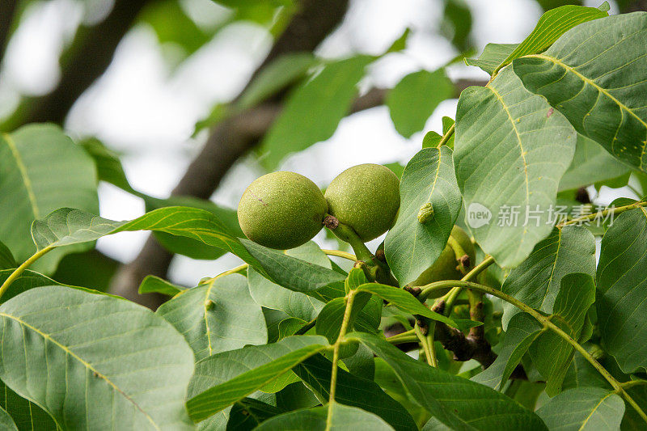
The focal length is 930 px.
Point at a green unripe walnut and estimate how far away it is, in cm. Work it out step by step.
Location: (281, 210)
Edges: (238, 216), (327, 204)
Apparent size = √((327 - 238)² + (216 - 204)²) = 90 px
True size ≈ 4.8 cm
Depth = focal length · true size / apparent size = 930 · 4.8 / 90 = 49.6 cm
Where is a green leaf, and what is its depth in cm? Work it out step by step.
Location: (153, 220)
Edges: (31, 225), (260, 246)
Apparent size = √((260 - 31)² + (246 - 225)²) = 230 px
True size ≈ 11.0 cm
Depth = focal length · true size / apparent size = 930 · 11.0 / 230 = 44.5 cm
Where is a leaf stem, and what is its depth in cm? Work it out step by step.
Location: (336, 352)
Edges: (326, 428), (350, 290)
Apparent size = √((350 - 326)² + (428 - 290)²) = 140 px
True size ≈ 6.4 cm
Depth = focal length · true size / apparent size = 930 · 6.4 / 140 = 42.5 cm
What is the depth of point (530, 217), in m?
0.408
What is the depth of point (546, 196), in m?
0.406
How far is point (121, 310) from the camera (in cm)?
41.1
